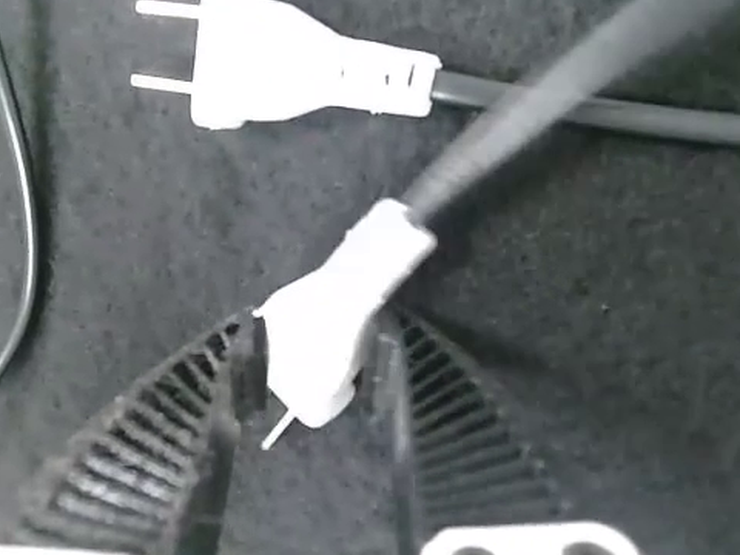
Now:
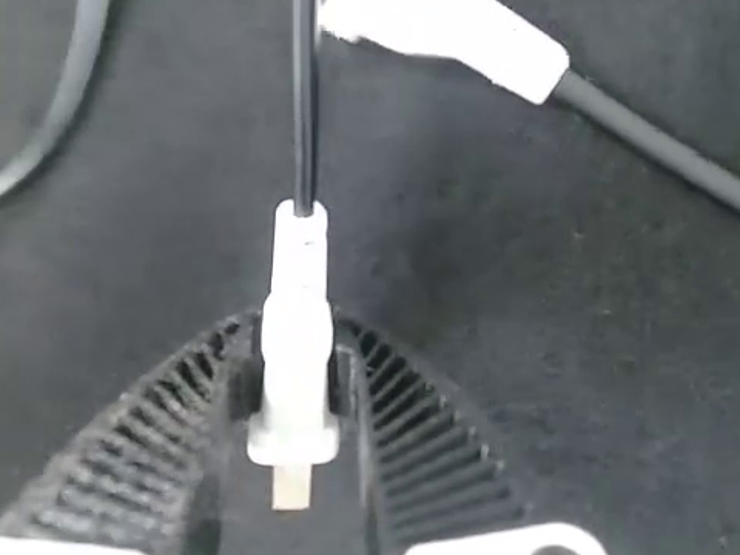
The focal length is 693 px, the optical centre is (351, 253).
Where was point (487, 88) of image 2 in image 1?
[376, 119]
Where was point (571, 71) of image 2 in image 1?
[448, 68]
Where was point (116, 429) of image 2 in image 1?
on the gripper
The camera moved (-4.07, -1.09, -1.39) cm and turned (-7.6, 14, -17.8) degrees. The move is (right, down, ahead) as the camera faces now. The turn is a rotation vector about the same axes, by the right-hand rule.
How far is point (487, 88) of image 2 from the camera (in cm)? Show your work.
Same point in image 1: (376, 119)
Lens distortion: small
Corrected for the turn = (376, 119) rotated by (7.6, -14, 17.8) degrees = (262, 7)
Parallax in x = 262 - 487 = -225 px
Pixels from centre = 262 - 351 = -89 px
Depth = (focal length * move right - pixels from centre * move ahead) / parallax = (693 * (-4.07) - (-89) * (-1.39)) / (-225) = (-2820.51 - 123.71) / (-225) = -2944.22 / (-225) = 13.1 cm
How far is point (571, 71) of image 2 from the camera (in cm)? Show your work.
Same point in image 1: (448, 68)
Lens distortion: small
Corrected for the turn = (448, 68) rotated by (7.6, -14, 17.8) degrees = (349, -16)
Parallax in x = 349 - 571 = -222 px
Pixels from centre = 349 - 351 = -2 px
Depth = (focal length * move right - pixels from centre * move ahead) / parallax = (693 * (-4.07) - (-2) * (-1.39)) / (-222) = (-2820.51 - 2.78) / (-222) = -2823.29 / (-222) = 12.7 cm
